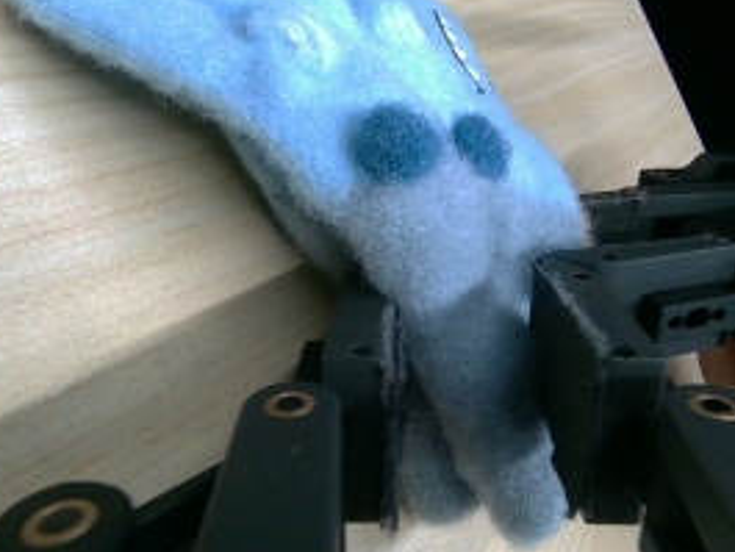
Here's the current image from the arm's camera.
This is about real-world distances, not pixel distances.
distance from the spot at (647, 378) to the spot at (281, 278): 6.1 cm
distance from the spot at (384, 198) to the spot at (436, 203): 1.0 cm
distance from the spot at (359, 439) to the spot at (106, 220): 4.6 cm
